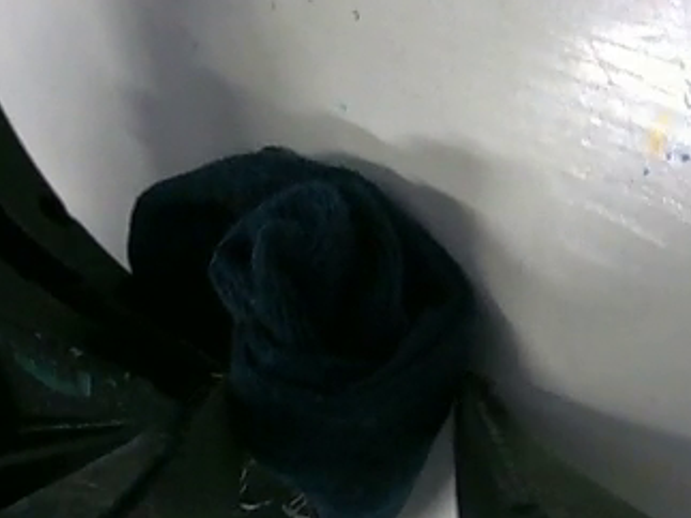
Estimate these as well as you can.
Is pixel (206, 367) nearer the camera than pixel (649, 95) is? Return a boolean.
False

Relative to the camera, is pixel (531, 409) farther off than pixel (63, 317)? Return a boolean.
False

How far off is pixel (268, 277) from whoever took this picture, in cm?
13.8 cm

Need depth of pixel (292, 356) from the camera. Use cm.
13.7 cm

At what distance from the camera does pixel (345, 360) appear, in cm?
13.9 cm

